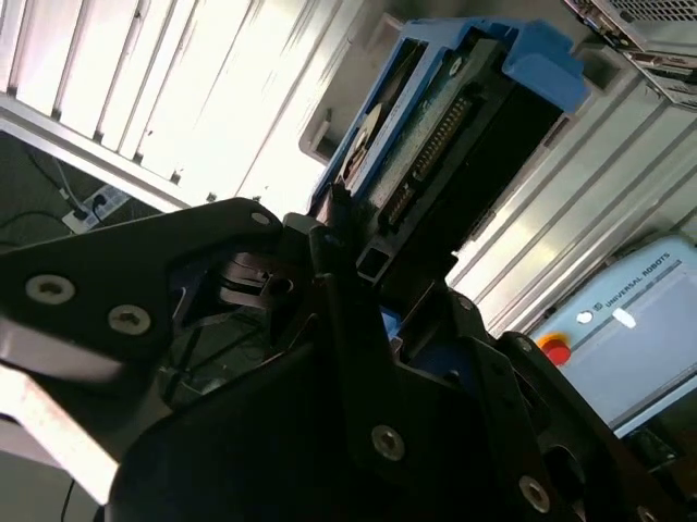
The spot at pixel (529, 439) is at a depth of 3 in.
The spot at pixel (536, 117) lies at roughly 4 in from the camera.
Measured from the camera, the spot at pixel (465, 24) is 5 in away.
